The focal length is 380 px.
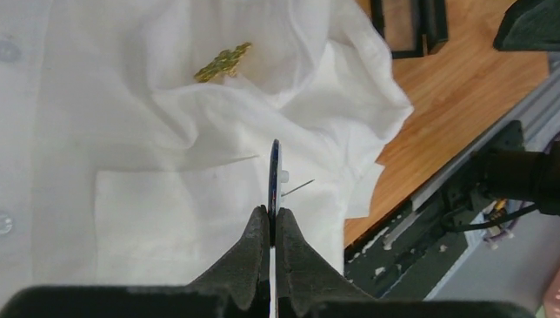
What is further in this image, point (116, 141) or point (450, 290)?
point (450, 290)

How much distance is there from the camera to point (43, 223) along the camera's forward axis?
0.183 m

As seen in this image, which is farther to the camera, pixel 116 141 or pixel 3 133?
pixel 116 141

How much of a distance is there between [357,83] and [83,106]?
19.9 cm

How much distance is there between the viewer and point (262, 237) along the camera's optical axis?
107 millimetres

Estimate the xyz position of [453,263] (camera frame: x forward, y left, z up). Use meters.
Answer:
(0.469, -0.219, -0.132)

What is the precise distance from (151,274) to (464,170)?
0.401m

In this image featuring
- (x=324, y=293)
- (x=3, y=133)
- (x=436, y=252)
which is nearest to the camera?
(x=324, y=293)

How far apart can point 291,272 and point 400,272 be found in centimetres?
37.0

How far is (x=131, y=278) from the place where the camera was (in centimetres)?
20.0

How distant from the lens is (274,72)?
0.207 m

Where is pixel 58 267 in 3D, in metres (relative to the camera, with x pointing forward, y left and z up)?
(0.183, 0.110, -0.054)

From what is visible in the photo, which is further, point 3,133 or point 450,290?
point 450,290

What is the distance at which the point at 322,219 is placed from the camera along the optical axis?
26.1cm

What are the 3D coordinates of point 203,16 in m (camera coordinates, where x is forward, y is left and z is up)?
(0.251, 0.050, 0.094)

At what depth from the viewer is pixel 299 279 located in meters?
0.079

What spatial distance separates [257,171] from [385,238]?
0.762 feet

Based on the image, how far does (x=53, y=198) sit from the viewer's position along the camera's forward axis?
18.7 centimetres

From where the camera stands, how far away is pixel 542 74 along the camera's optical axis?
1.923 ft

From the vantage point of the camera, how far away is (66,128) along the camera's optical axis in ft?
0.632

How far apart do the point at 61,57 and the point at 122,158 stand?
0.060 m

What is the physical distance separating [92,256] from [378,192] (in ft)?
0.909

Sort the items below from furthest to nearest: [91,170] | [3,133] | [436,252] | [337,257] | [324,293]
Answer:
[436,252] → [337,257] → [91,170] → [3,133] → [324,293]
